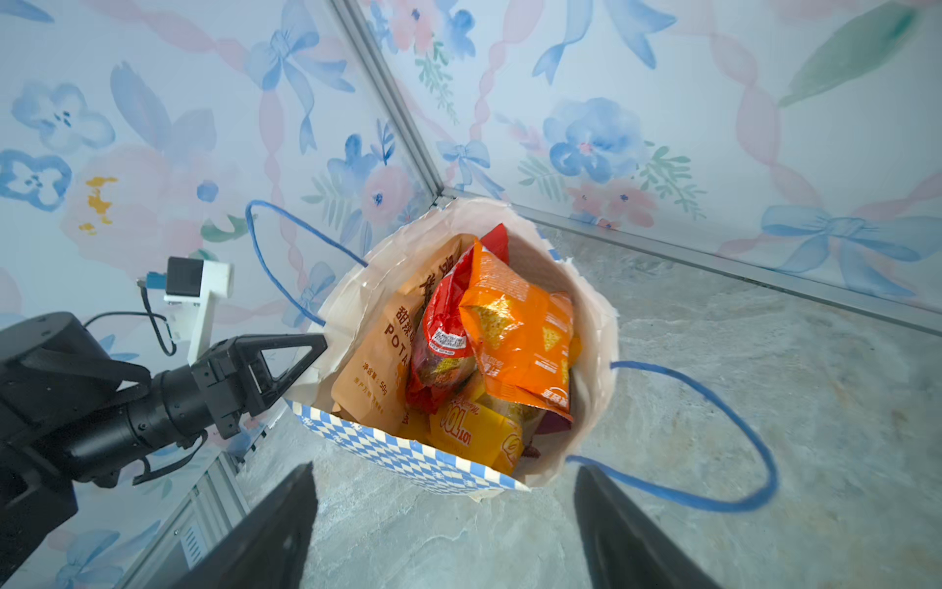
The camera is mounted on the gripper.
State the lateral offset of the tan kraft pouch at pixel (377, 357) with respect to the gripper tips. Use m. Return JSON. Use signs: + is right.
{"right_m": -0.073}

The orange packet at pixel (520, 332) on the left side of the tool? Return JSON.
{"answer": false}

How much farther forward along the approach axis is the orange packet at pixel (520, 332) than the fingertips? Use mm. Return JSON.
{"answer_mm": 181}

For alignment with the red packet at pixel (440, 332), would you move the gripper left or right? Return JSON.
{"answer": "left"}

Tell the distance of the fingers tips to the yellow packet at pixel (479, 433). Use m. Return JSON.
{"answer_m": 0.239}

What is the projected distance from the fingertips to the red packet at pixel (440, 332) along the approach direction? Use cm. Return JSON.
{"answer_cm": 21.8}

